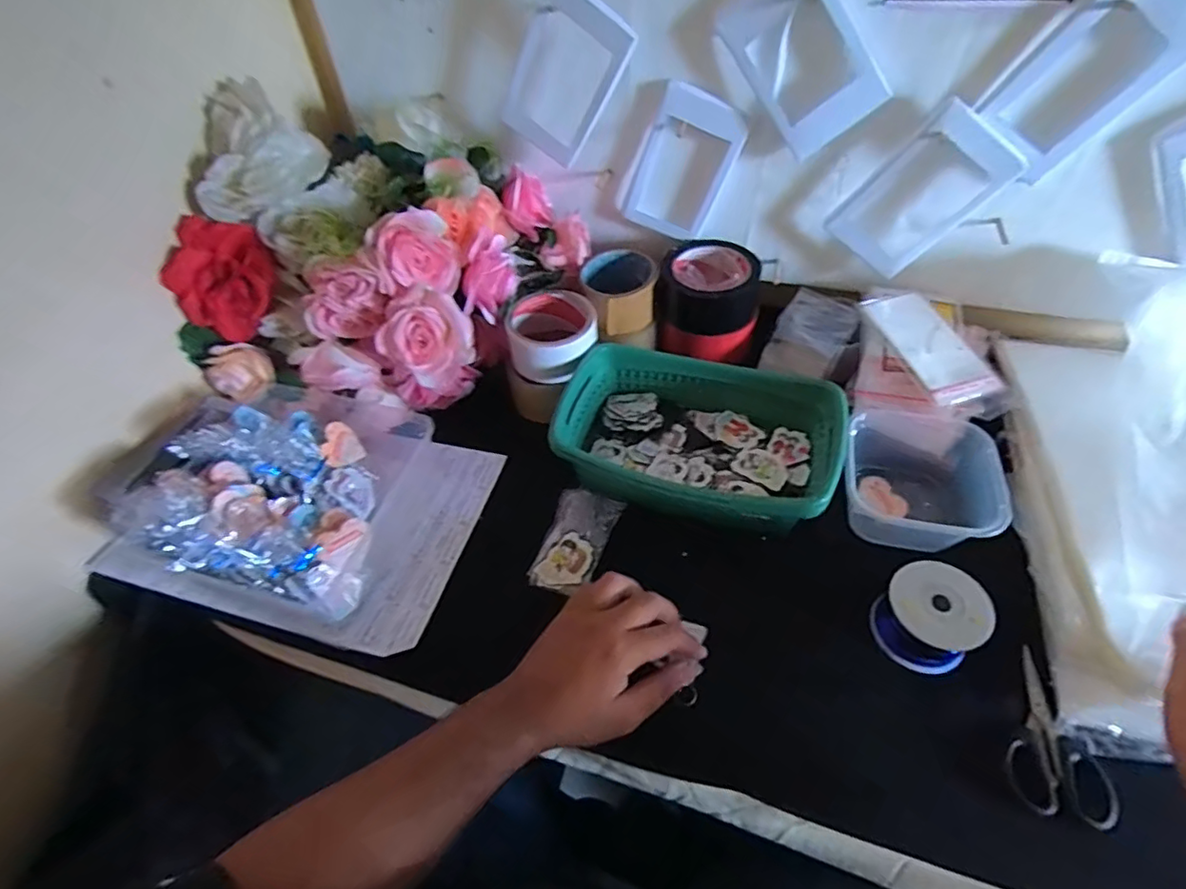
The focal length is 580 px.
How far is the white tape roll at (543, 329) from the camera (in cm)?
59.5
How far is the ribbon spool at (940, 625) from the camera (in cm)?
43.5
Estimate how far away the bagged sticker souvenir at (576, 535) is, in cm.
52.0
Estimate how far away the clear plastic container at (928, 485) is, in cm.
51.1
